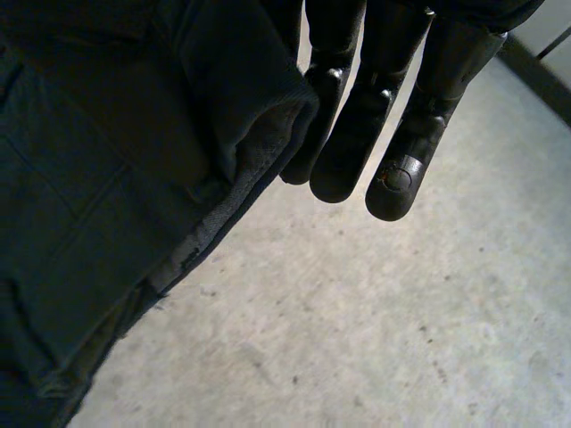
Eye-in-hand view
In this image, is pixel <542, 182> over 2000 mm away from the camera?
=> No
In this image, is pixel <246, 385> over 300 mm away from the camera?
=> Yes
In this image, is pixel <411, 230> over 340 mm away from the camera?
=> Yes
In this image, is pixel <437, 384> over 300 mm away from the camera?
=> Yes
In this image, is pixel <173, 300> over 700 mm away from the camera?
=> No
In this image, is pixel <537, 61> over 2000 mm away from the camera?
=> No
